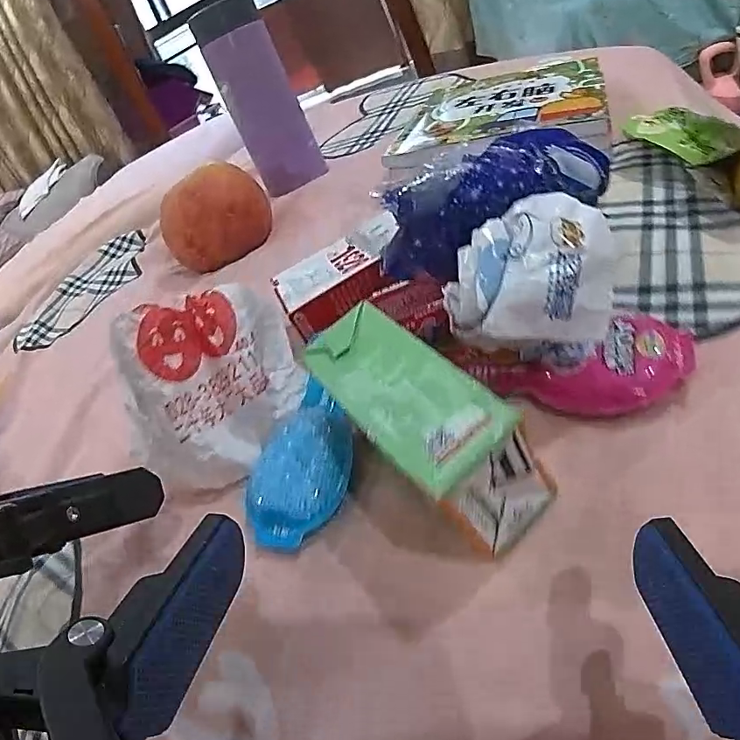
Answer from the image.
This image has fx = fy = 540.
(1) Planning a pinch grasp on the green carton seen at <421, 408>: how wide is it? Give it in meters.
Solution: 0.034 meters.
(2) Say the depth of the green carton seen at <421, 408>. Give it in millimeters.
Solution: 154 millimeters.
